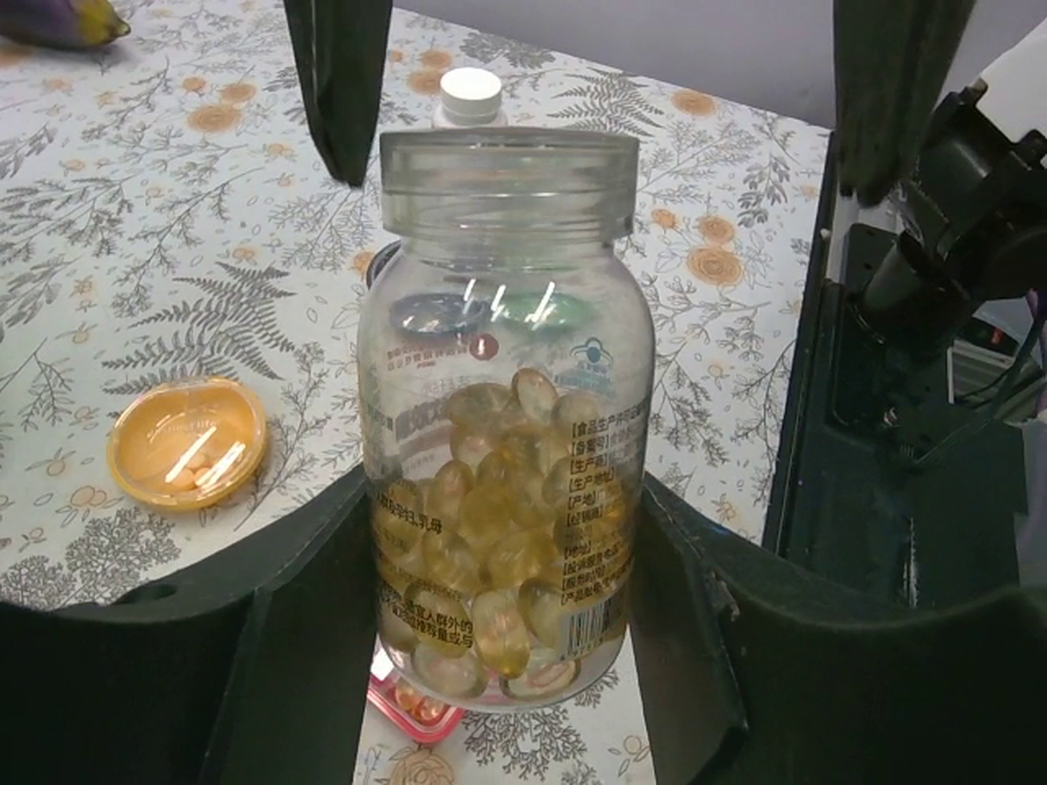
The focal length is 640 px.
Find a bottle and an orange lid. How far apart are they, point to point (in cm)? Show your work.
Bottle: at (470, 90), depth ≈ 39.5 cm
Orange lid: at (187, 442), depth ≈ 32.5 cm
Difference across the image ≈ 25.4 cm
Depth difference = 39.5 - 32.5 = 7.0 cm
Total distance = √(difference across the image² + depth difference²) = √(25.4² + 7.0²) = 26.3 cm
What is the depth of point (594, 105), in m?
0.560
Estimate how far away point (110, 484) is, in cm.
31.8
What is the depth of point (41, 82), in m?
0.512
